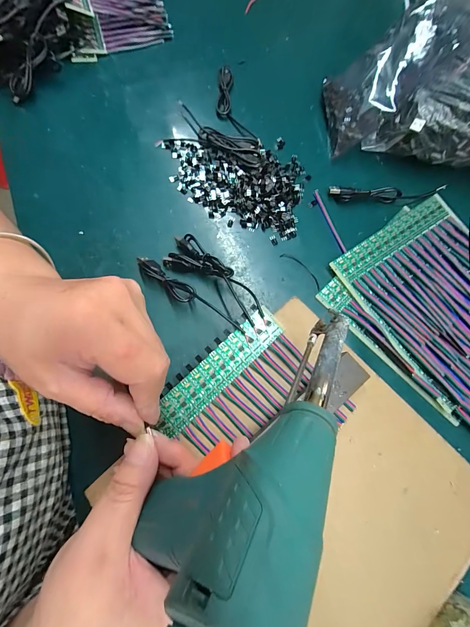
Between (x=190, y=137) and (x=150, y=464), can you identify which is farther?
(x=190, y=137)

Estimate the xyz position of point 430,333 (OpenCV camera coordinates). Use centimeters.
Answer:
(21.1, 2.1, 30.6)

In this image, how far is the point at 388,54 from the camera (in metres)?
0.34

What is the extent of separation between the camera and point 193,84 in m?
0.41

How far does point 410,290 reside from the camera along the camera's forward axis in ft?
1.05

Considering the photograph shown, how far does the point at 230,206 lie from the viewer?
35.0 centimetres

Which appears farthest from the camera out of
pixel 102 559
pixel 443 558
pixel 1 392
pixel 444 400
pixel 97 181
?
pixel 97 181

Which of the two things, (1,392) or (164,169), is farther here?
(164,169)

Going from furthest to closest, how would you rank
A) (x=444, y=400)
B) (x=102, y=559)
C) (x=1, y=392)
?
(x=444, y=400), (x=1, y=392), (x=102, y=559)

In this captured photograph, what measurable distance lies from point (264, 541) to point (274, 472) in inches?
0.90

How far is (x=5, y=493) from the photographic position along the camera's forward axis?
6.98 inches

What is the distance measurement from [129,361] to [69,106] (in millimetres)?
419

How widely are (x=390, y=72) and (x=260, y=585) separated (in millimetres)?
491

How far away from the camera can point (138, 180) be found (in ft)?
1.17

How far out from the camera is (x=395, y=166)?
0.37 m

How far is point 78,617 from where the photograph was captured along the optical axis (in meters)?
0.12

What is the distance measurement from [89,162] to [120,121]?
0.07 m

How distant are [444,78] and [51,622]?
21.38 inches

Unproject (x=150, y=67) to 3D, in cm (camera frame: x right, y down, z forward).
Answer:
(-12.6, -36.6, 42.3)

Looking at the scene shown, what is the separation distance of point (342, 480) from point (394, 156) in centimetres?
39.6

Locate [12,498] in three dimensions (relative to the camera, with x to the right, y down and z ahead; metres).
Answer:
(-0.142, 0.118, 0.180)

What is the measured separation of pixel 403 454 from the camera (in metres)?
0.25

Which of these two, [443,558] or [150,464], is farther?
[443,558]
